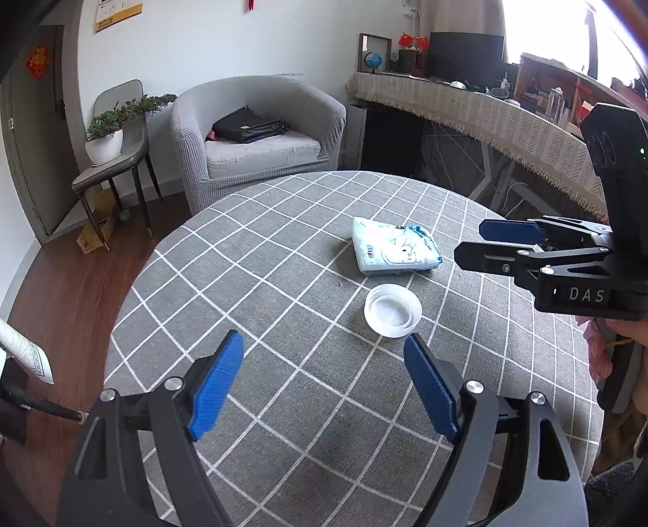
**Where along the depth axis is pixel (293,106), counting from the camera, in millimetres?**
Close to 1025 millimetres.

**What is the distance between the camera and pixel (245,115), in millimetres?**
The depth is 1057 millimetres.

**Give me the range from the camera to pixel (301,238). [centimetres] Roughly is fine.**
Maybe 23 centimetres.

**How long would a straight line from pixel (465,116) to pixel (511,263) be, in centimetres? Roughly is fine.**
About 93 centimetres.

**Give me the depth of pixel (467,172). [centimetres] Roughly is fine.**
Maybe 119 centimetres.

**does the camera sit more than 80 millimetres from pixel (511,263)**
Yes

